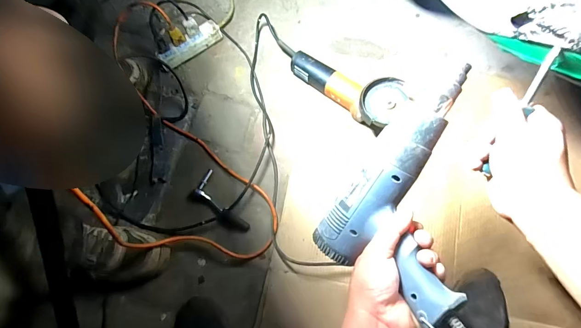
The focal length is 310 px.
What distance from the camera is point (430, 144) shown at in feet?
1.186

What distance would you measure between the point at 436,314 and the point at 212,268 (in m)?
0.464

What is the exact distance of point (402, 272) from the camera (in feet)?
1.102

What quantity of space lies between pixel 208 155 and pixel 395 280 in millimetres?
500

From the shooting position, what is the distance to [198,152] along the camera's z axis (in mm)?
711

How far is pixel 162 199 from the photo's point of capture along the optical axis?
688 millimetres

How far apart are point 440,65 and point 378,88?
22.5 centimetres

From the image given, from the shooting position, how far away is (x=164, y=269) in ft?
2.076

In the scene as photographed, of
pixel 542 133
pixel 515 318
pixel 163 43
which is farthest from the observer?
pixel 163 43

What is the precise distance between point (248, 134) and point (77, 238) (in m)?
0.379

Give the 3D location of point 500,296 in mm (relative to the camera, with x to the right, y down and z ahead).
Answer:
(397, 250, 592)

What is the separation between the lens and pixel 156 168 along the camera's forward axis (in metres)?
0.695

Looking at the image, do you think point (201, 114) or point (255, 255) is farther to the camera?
point (201, 114)

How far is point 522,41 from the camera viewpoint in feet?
1.134

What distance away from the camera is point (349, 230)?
385mm

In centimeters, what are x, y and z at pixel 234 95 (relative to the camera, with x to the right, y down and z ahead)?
(-13.4, -16.2, 74.5)

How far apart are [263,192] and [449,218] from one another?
394mm

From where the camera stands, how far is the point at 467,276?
61.7cm

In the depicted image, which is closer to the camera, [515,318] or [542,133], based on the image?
[542,133]

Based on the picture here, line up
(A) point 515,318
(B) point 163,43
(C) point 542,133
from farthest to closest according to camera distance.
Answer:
(B) point 163,43 > (A) point 515,318 > (C) point 542,133

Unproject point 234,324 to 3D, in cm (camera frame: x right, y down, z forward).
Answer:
(-11.0, 31.5, 61.7)

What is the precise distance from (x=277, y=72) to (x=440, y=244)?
0.535 metres

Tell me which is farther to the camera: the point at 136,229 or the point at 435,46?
the point at 435,46
